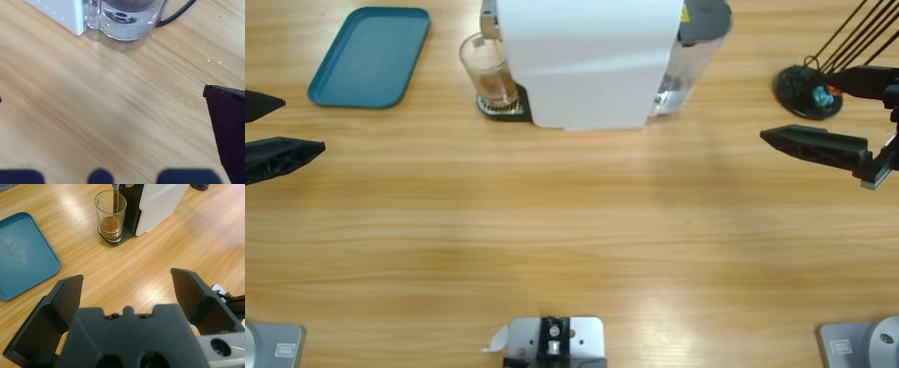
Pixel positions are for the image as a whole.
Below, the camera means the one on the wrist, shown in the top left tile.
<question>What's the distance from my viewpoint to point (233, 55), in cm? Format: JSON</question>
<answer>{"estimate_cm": 33.9}</answer>
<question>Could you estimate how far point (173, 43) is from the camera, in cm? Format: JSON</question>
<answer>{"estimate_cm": 33.6}</answer>
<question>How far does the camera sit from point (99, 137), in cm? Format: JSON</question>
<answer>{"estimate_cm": 29.0}</answer>
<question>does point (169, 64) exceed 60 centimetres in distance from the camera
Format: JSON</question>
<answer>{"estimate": false}</answer>
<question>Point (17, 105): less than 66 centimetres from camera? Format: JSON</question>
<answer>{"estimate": true}</answer>
